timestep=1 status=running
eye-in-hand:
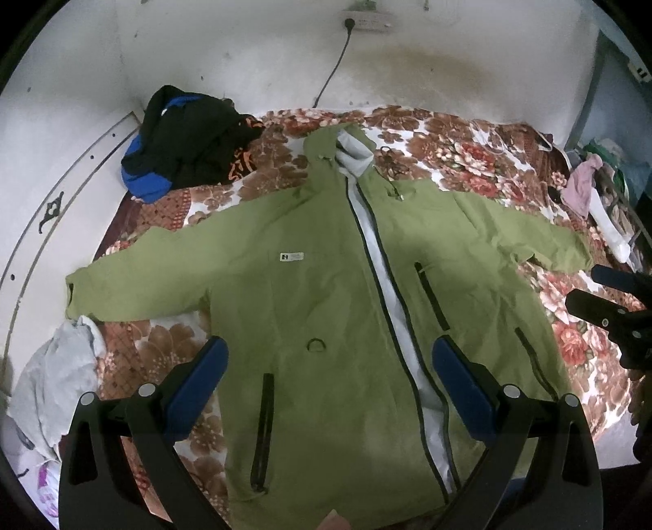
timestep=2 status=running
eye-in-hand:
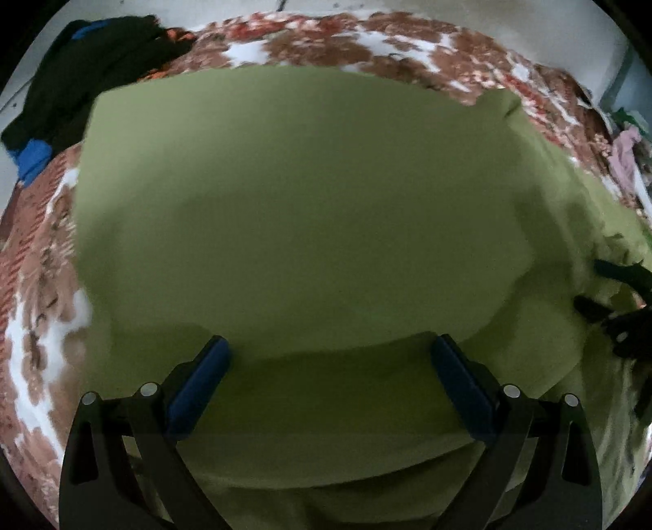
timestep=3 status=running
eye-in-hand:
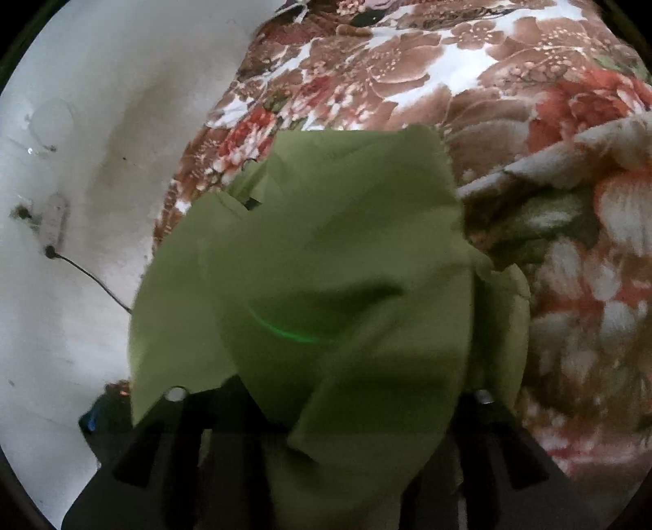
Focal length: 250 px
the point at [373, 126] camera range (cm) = 24.9
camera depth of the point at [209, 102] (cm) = 57.7
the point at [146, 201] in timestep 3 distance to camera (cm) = 58.8
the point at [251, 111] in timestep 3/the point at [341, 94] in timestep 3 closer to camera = point at [341, 94] in timestep 3
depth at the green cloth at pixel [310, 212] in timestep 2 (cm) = 12.8
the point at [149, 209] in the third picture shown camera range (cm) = 60.3
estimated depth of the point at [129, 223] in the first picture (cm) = 58.9
